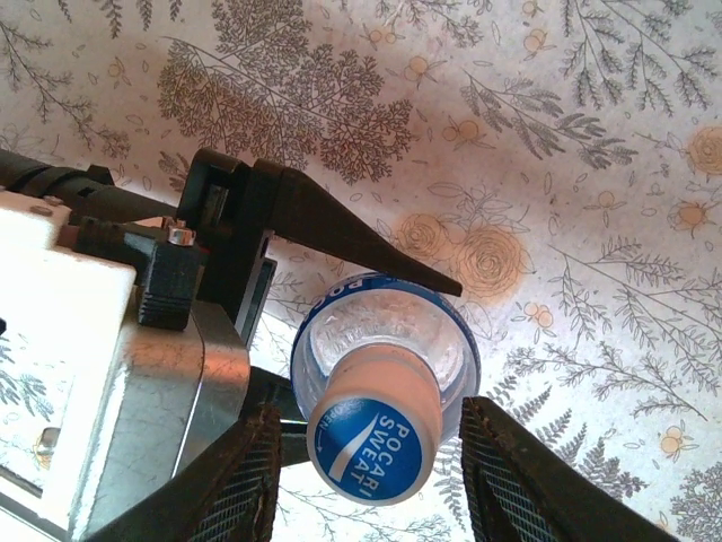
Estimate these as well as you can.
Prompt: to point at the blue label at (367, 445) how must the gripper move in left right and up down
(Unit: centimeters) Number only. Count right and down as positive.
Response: (-0.1, +0.6)

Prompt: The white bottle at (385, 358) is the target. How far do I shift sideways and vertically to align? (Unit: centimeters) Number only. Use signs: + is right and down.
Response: (+0.4, -0.1)

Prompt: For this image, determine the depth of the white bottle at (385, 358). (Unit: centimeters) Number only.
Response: 11.5

